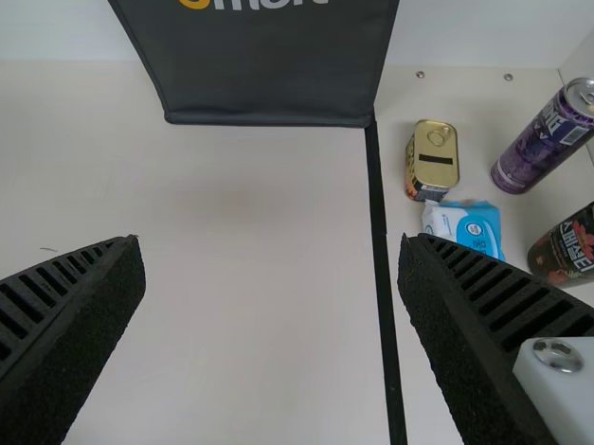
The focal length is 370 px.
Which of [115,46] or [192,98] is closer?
[192,98]

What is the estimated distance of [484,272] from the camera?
0.091m

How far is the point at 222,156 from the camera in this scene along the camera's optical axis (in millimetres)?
519

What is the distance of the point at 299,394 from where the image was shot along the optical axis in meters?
0.395

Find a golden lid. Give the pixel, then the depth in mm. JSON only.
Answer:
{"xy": [432, 151], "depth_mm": 475}

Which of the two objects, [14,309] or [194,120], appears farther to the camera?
[194,120]

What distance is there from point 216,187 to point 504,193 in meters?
0.392

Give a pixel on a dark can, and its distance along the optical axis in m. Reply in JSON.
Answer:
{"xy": [571, 245], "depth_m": 0.384}

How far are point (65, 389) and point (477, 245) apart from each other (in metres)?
0.418

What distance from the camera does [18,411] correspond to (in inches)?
2.43

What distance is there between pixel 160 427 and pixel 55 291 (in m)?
0.364

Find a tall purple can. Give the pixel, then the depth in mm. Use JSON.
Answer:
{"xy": [544, 141], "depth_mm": 414}

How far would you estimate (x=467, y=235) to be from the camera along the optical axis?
0.418 m

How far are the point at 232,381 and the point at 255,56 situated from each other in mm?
373

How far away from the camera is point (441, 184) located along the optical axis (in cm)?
45.4

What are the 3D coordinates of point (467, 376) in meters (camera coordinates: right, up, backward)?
(0.033, -0.030, -0.071)

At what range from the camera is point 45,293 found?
0.267 ft

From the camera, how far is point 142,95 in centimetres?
56.3

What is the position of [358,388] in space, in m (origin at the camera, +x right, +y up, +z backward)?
(0.066, -0.179, -0.399)

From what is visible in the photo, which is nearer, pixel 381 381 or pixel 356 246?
pixel 381 381
